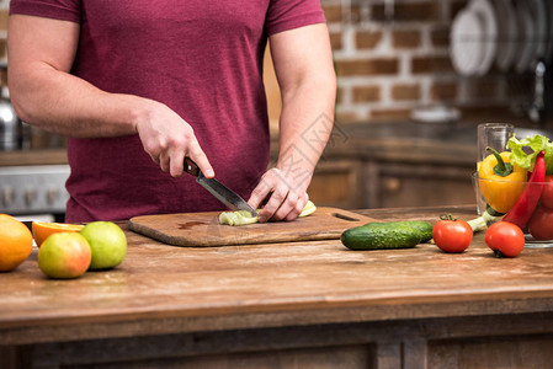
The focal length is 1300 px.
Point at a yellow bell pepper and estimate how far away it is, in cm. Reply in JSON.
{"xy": [500, 181], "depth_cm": 215.8}
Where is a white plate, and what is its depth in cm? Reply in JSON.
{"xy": [467, 43], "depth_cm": 414.0}
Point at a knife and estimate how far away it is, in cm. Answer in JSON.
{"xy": [218, 190], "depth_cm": 229.6}
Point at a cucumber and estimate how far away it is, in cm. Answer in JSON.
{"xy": [386, 235], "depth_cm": 213.2}
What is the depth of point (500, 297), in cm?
190.3
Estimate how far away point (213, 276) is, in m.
1.956
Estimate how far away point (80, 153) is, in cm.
253.1
